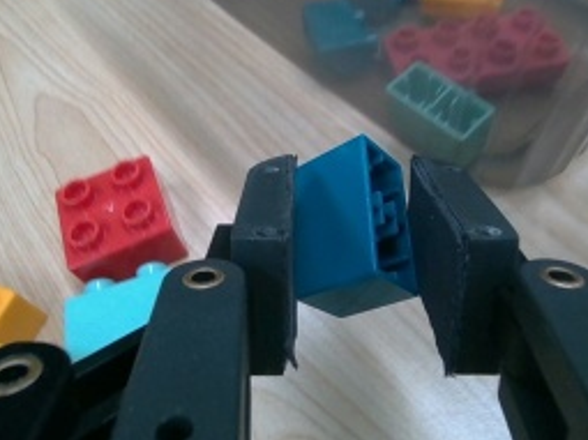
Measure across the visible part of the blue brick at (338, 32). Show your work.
True size ≈ 2.7 cm
Edges: (318, 2), (362, 69)
Size in pixels = √((362 − 318)² + (69 − 2)²) = 80 px
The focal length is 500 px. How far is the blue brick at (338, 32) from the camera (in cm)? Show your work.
Distance = focal length × true size ÷ size in pixels = 500 × 2.7 ÷ 80 = 16.9 cm
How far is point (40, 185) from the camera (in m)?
0.187
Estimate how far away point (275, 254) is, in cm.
7.3
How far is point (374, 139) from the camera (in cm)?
18.8
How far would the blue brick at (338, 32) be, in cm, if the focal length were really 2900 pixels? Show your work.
Distance = focal length × true size ÷ size in pixels = 2900 × 2.7 ÷ 80 = 97.9 cm
